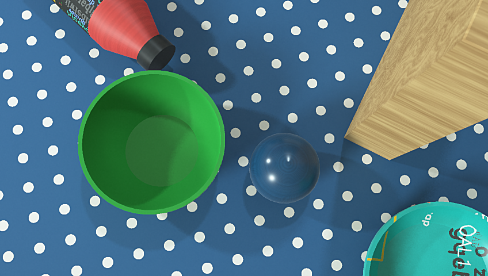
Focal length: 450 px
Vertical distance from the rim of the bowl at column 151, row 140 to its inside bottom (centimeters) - 4.4 centimetres
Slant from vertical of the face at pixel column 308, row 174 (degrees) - 51°
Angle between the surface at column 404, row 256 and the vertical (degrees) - 90°
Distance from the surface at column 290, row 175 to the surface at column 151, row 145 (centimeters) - 12.2 centimetres
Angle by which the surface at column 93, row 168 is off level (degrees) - 78°
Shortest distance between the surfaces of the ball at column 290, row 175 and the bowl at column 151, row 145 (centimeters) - 2.1 centimetres
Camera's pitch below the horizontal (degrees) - 79°
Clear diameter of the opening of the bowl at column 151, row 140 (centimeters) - 10.0 centimetres
